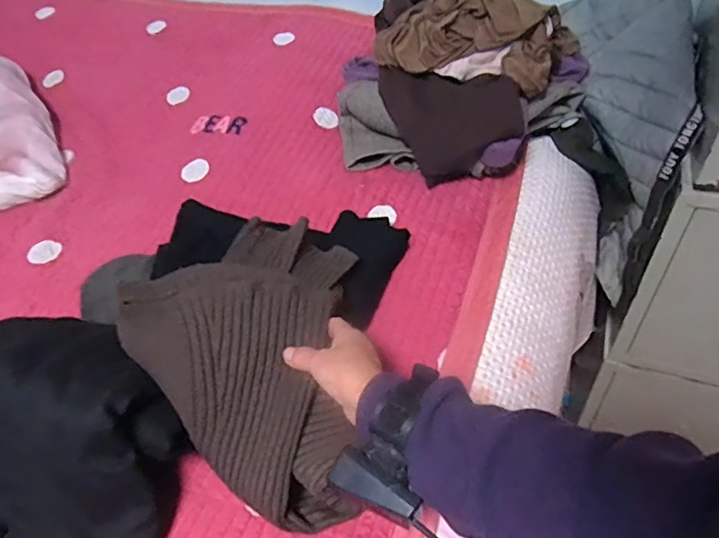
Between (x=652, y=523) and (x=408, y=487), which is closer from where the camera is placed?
(x=652, y=523)

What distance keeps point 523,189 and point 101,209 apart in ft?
1.940

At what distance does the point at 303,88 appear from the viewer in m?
0.928

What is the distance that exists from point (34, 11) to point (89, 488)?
1.120 m

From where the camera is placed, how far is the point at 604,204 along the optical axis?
0.855 meters

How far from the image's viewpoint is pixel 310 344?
529 millimetres

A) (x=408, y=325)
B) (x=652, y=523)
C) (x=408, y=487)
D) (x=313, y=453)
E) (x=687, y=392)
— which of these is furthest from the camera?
(x=687, y=392)

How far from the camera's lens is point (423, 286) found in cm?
67.0

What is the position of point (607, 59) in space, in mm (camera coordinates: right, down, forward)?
(376, -318, 841)

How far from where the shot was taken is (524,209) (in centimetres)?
75.3

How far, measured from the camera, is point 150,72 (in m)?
1.031

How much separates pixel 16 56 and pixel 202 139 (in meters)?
0.556

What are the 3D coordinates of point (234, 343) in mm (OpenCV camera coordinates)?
(-113, 67, 519)

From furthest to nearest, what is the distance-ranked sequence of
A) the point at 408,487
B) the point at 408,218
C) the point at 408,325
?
the point at 408,218
the point at 408,325
the point at 408,487

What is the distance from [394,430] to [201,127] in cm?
64.0

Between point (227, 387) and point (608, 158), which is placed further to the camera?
point (608, 158)

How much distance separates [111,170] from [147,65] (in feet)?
0.926

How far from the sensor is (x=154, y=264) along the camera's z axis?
64.0cm

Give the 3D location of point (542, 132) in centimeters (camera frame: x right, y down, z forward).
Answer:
(28.7, -21.5, 88.0)

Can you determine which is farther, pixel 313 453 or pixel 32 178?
pixel 32 178

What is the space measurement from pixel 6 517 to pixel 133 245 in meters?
0.335

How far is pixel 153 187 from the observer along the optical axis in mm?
815

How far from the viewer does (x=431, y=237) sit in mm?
710
